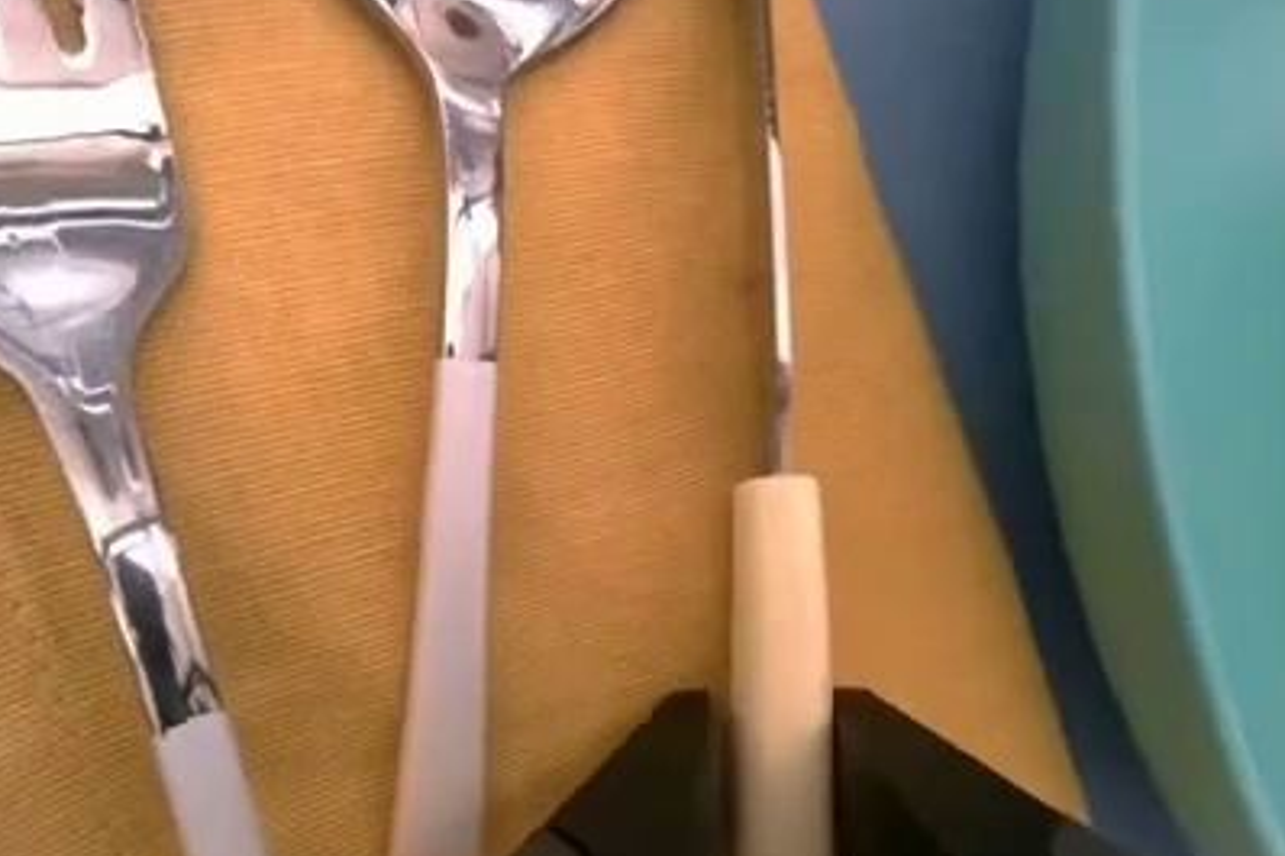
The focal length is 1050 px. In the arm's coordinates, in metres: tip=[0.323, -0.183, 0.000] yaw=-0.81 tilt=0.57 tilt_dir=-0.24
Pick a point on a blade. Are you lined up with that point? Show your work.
Blade: pixel (770, 176)
Going straight down, the gripper lands at: (757, 722)
Offset right in the picture ≈ 0.002 m
Offset up in the picture ≈ 0.056 m
Picture right, in the arm's axes = (cos(yaw), sin(yaw)) = (cos(-0.81), sin(-0.81)) = (0.689, -0.724)
Picture up, in the arm's axes = (-sin(yaw), cos(yaw)) = (0.724, 0.689)
Move = offset right × picture right + offset up × picture up = 0.002 × (0.689, -0.724) + 0.056 × (0.724, 0.689) = (0.042, 0.037) m
Target = tip + move = (0.323, -0.183) + (0.042, 0.037) = (0.365, -0.146) m
Length of the move = √(0.042² + 0.037²) = 0.056 m
Lined up (within 0.02 m)? 0.056 ≥ 0.02, so no
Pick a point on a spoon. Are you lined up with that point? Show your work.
Spoon: pixel (466, 337)
Going straight down, the gripper lands at: (757, 722)
Offset right in the picture ≈ -0.030 m
Offset up in the picture ≈ 0.038 m
Picture right, in the arm's axes = (cos(yaw), sin(yaw)) = (cos(-0.81), sin(-0.81)) = (0.689, -0.724)
Picture up, in the arm's axes = (-sin(yaw), cos(yaw)) = (0.724, 0.689)
Move = offset right × picture right + offset up × picture up = -0.030 × (0.689, -0.724) + 0.038 × (0.724, 0.689) = (0.007, 0.048) m
Target = tip + move = (0.323, -0.183) + (0.007, 0.048) = (0.330, -0.135) m
Length of the move = √(0.007² + 0.048²) = 0.049 m
Lined up (within 0.02 m)? 0.049 ≥ 0.02, so no
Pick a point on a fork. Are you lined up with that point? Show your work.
Fork: pixel (8, 176)
Going straight down, the gripper lands at: (757, 722)
Offset right in the picture ≈ -0.065 m
Offset up in the picture ≈ 0.048 m
Picture right, in the arm's axes = (cos(yaw), sin(yaw)) = (cos(-0.81), sin(-0.81)) = (0.689, -0.724)
Picture up, in the arm's axes = (-sin(yaw), cos(yaw)) = (0.724, 0.689)
Move = offset right × picture right + offset up × picture up = -0.065 × (0.689, -0.724) + 0.048 × (0.724, 0.689) = (-0.010, 0.080) m
Target = tip + move = (0.323, -0.183) + (-0.010, 0.080) = (0.313, -0.103) m
Length of the move = √((-0.010)² + 0.080²) = 0.081 m
Lined up (within 0.02 m)? 0.081 ≥ 0.02, so no
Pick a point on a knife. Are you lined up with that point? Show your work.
Knife: pixel (773, 434)
Going straight down, the gripper lands at: (757, 722)
Offset right in the picture ≈ -0.001 m
Offset up in the picture ≈ 0.030 m
Picture right, in the arm's axes = (cos(yaw), sin(yaw)) = (cos(-0.81), sin(-0.81)) = (0.689, -0.724)
Picture up, in the arm's axes = (-sin(yaw), cos(yaw)) = (0.724, 0.689)
Move = offset right × picture right + offset up × picture up = -0.001 × (0.689, -0.724) + 0.030 × (0.724, 0.689) = (0.021, 0.021) m
Target = tip + move = (0.323, -0.183) + (0.021, 0.021) = (0.344, -0.162) m
Length of the move = √(0.021² + 0.021²) = 0.030 m
Lined up (within 0.02 m)? 0.030 ≥ 0.02, so no
